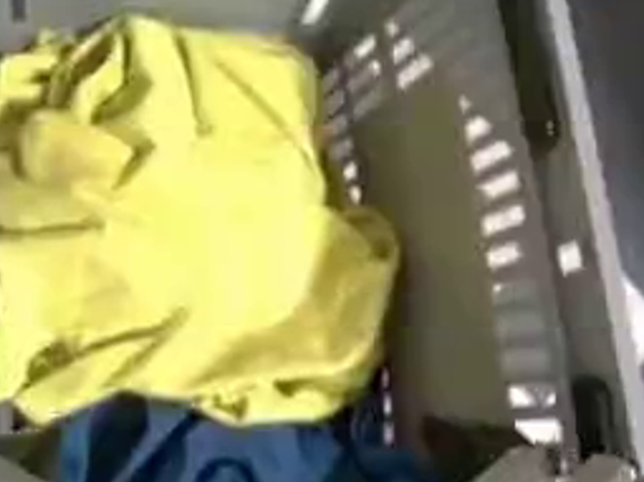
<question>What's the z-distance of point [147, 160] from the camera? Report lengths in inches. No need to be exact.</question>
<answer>17 inches</answer>
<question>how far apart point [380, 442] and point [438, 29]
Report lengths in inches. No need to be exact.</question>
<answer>9 inches</answer>
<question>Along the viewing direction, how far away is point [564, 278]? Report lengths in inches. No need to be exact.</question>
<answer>15 inches</answer>
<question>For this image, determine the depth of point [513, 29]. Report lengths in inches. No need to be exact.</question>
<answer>16 inches</answer>
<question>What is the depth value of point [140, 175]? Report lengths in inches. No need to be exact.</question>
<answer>17 inches</answer>
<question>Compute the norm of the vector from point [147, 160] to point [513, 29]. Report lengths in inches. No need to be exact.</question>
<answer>8 inches</answer>
